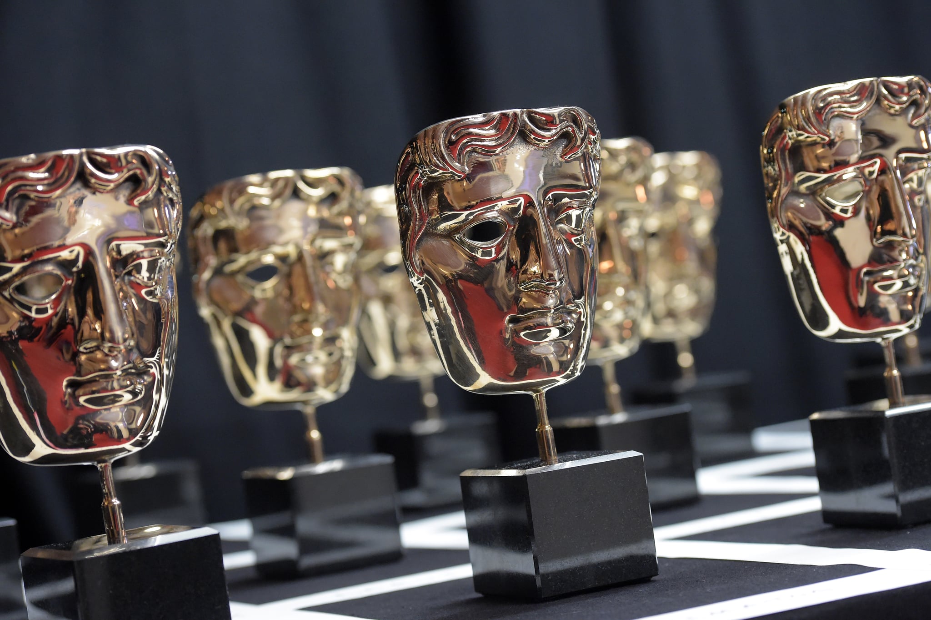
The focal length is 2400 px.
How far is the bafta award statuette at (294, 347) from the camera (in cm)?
148.9
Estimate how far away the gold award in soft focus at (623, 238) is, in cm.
156.6
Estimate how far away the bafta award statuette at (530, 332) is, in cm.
124.6
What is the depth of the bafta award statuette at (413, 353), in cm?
175.7
